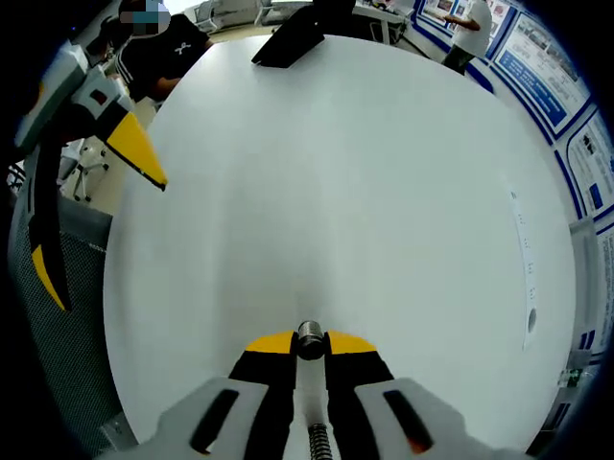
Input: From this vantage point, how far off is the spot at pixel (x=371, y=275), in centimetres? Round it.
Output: 16 centimetres
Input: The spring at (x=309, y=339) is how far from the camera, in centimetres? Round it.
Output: 10 centimetres
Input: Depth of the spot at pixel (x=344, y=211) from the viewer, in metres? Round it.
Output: 0.17 metres
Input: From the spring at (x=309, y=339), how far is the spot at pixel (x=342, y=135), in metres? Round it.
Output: 0.20 metres
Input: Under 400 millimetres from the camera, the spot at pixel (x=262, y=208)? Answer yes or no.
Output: yes
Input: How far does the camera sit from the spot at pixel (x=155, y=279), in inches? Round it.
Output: 6 inches
